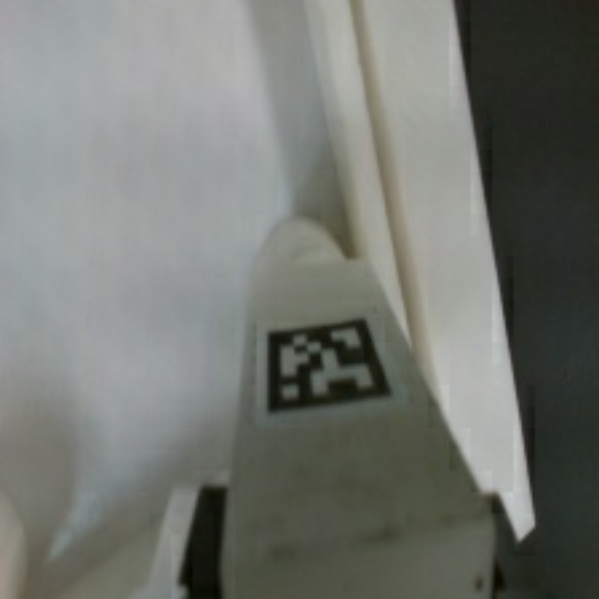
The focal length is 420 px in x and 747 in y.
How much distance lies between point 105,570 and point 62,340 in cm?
4.5

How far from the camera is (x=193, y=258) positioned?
130 mm

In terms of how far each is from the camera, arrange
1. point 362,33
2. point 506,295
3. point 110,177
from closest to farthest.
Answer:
point 362,33, point 110,177, point 506,295

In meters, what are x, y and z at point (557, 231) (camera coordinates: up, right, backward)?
(0.012, 0.087, -0.146)

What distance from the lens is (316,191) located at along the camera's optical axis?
131mm

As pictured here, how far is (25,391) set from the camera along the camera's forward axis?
131 mm

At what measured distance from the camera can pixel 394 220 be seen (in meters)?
0.109

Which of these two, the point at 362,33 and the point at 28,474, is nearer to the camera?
the point at 362,33

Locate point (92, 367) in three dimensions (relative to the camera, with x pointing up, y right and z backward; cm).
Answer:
(-1.3, -6.6, -13.2)

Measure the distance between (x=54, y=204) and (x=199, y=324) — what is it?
45 millimetres

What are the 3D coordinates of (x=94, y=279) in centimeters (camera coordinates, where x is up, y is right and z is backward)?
(0.3, -6.3, -12.8)

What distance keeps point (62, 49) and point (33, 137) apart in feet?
0.055

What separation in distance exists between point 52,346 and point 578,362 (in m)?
0.180

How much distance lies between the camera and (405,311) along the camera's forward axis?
0.374 ft

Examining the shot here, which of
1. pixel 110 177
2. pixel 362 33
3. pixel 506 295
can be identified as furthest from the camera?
pixel 506 295

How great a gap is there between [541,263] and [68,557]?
6.69 inches

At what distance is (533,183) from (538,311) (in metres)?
0.026

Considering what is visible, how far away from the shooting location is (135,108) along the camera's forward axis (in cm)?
12.2

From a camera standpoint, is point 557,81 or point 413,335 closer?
point 413,335

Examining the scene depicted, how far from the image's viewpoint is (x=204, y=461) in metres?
0.141

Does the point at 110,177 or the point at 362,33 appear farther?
the point at 110,177

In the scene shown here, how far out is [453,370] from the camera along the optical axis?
0.118 meters

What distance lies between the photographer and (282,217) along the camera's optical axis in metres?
0.132
